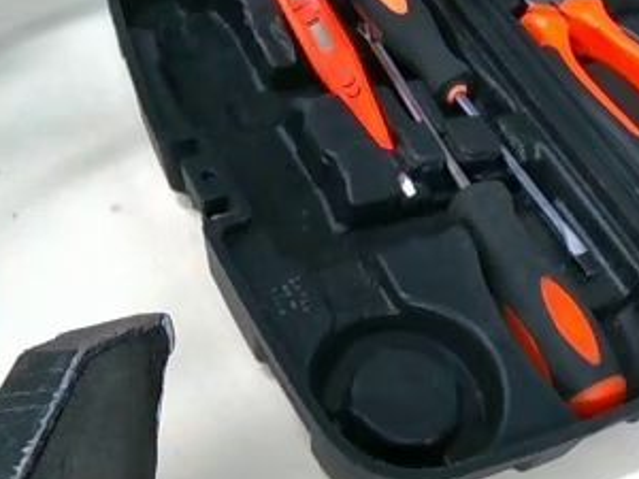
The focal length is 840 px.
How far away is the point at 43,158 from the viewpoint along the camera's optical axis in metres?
0.301

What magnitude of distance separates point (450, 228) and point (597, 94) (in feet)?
0.300

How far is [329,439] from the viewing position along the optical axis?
22.1cm

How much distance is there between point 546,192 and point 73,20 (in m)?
0.198

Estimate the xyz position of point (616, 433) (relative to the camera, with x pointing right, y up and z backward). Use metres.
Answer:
(0.094, -0.061, -0.255)

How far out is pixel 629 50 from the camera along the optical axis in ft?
1.119

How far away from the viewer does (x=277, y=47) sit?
0.329m

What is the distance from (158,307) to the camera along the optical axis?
266mm

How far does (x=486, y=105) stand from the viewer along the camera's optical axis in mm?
327

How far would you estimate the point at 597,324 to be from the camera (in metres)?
0.262

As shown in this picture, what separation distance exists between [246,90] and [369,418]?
0.472 ft

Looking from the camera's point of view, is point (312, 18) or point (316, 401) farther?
point (312, 18)

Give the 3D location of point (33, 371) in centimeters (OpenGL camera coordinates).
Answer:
(-2.7, -1.2, -8.0)

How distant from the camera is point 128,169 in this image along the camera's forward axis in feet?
0.991

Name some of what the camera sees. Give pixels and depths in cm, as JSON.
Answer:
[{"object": "longer black-and-orange screwdriver", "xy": [427, 45], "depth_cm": 33.5}, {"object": "small orange screwdriver", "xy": [314, 37], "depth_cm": 33.0}]

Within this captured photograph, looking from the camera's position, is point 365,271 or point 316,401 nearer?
point 316,401

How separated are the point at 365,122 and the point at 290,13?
0.199 feet

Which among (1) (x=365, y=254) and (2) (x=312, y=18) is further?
(2) (x=312, y=18)
